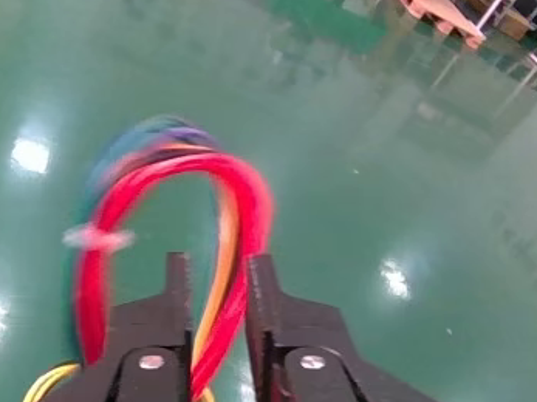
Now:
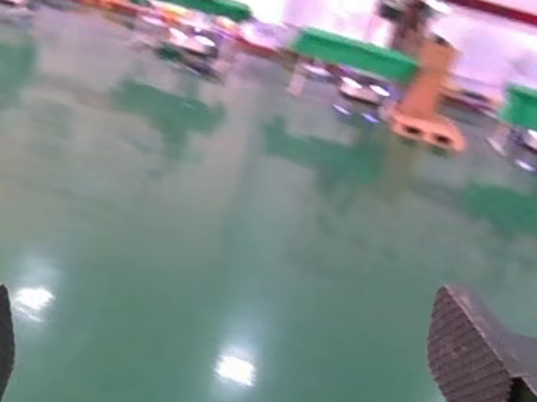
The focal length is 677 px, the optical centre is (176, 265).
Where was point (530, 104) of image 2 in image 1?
out of view
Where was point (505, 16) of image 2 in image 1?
out of view
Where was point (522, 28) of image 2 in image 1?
out of view
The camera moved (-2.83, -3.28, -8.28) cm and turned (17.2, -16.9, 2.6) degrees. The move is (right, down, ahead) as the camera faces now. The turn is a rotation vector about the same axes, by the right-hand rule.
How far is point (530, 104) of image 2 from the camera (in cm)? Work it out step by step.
Same point in image 1: out of view, so can't triangulate
Depth by eye ~ 393.7 cm
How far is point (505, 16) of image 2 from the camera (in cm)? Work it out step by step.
Same point in image 1: out of view, so can't triangulate
Depth by eye ~ 523.4 cm
